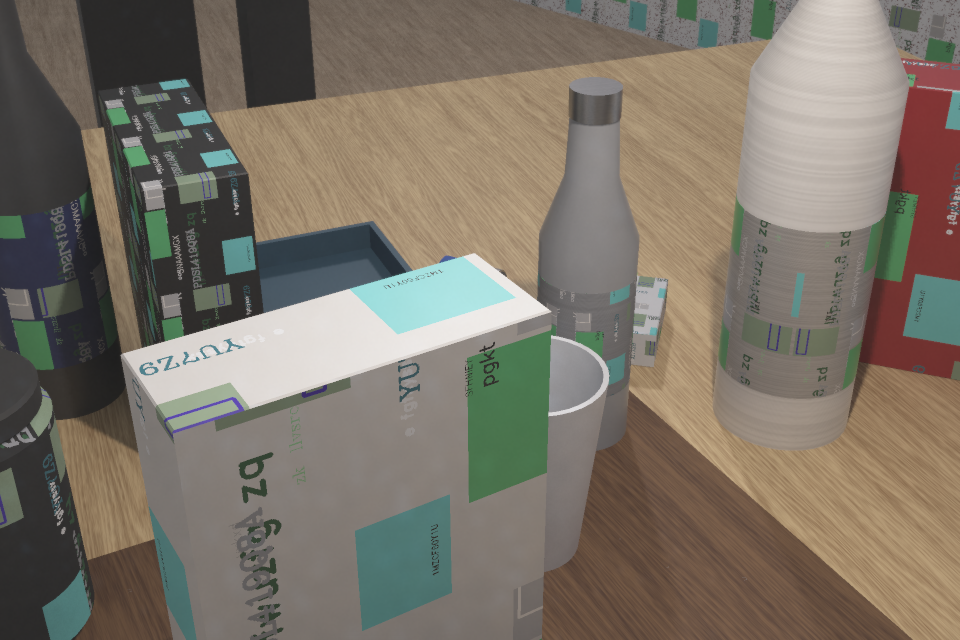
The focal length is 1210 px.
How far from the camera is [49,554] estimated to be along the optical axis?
23.25 inches

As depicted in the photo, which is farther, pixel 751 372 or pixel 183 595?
pixel 751 372

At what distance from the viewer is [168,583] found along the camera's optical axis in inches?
19.48

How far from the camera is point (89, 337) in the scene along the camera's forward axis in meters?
0.79

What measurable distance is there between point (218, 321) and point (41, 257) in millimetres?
129

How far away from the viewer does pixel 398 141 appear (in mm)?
1215

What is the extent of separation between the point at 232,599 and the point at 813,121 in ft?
1.33

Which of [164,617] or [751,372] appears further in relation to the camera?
[751,372]

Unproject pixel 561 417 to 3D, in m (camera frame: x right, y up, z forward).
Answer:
(0.041, -0.049, 0.605)

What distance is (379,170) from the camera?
115.3cm

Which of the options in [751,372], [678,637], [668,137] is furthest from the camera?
[668,137]

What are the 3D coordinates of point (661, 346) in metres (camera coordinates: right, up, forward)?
(0.132, -0.019, 0.878)

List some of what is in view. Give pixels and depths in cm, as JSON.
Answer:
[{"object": "bottle", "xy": [593, 246], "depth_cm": 69.4}]

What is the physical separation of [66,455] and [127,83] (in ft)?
5.02

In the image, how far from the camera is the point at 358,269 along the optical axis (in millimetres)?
975

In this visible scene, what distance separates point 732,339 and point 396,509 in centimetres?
34.7

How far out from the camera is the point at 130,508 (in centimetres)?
72.4

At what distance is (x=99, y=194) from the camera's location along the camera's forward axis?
1.11 metres
